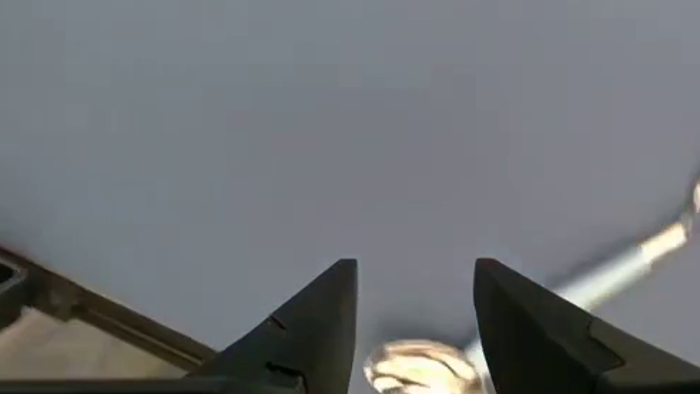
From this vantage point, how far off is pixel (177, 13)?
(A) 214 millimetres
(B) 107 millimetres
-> (A)
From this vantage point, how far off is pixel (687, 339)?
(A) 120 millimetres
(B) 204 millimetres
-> (B)
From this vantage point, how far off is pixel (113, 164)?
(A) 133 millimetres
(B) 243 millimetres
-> (B)
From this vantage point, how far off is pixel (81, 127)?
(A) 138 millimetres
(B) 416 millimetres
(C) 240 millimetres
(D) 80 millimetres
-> (C)
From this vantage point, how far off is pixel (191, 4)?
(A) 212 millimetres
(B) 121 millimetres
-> (A)
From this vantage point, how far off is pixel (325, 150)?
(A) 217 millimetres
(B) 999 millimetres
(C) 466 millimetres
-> (A)
